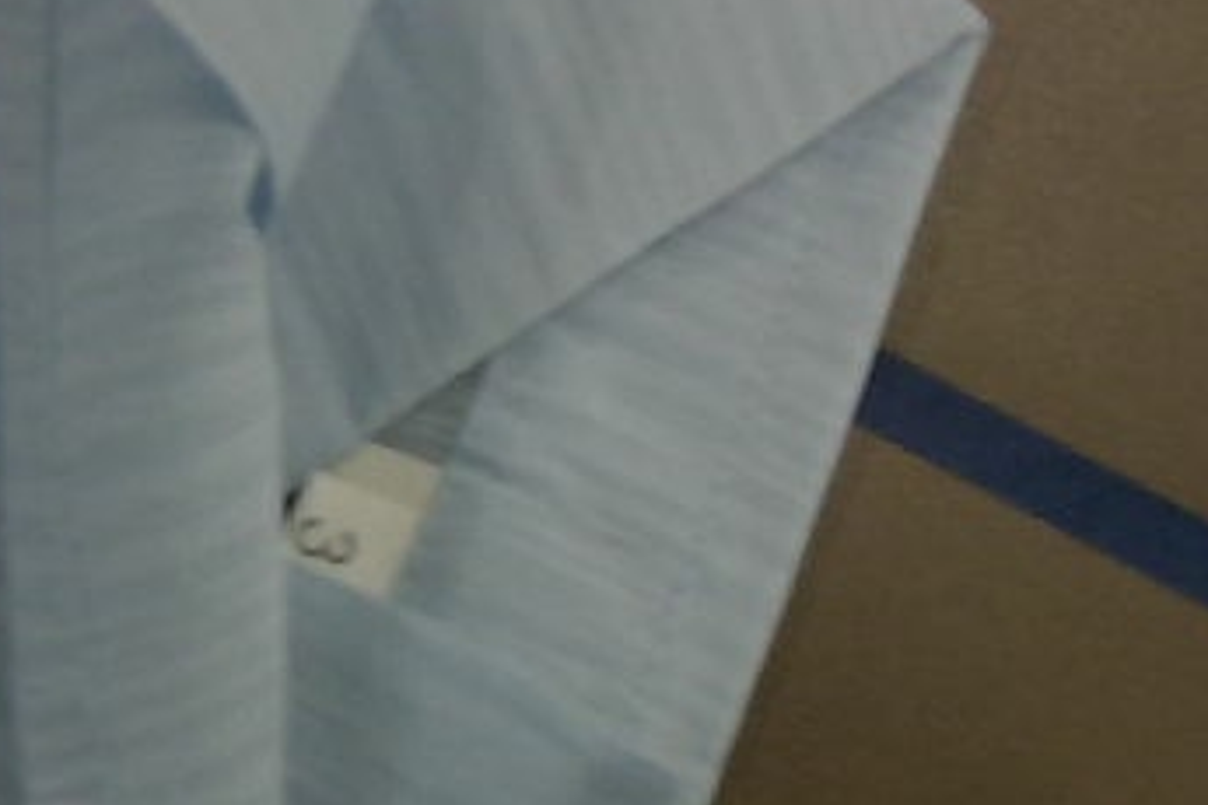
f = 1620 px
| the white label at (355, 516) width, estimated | 0.5 in |
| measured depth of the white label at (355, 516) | 6.4 in |
